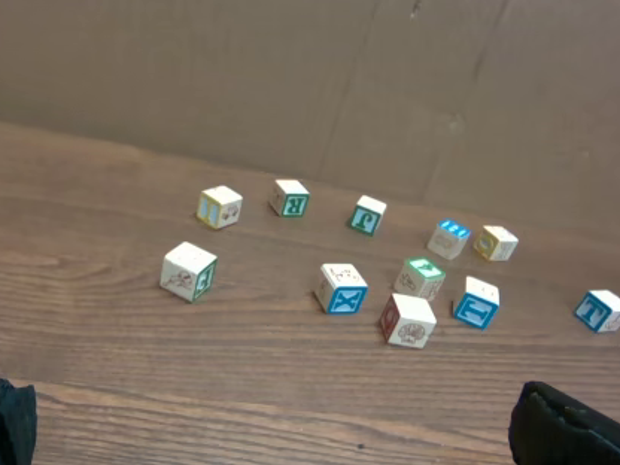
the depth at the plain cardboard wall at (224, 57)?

55.9 cm

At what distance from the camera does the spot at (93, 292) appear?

34.0 cm

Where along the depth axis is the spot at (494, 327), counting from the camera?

46.1 cm

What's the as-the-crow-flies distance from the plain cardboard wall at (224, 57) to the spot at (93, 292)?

33.7 cm

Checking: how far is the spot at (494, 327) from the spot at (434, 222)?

19.7 cm

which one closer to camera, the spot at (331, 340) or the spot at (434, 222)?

the spot at (331, 340)

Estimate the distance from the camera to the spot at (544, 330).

48.2 cm

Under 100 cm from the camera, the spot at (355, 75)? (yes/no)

yes

